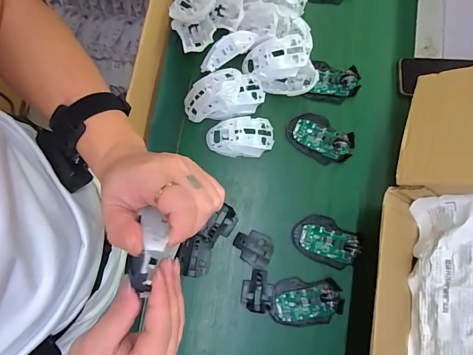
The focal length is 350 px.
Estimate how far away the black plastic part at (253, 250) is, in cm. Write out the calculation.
Edge pixels: (232, 245), (273, 245)
Actual size ≈ 6.7 cm
Size in the image = 273 - 232 = 41 px
Depth = focal length · actual size / size in the image = 350 · 6.7 / 41 = 57.2 cm
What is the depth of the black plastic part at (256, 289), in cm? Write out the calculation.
Edge pixels: (256, 268), (256, 313)
Actual size ≈ 7.2 cm
Size in the image = 313 - 268 = 45 px
Depth = focal length · actual size / size in the image = 350 · 7.2 / 45 = 56.0 cm
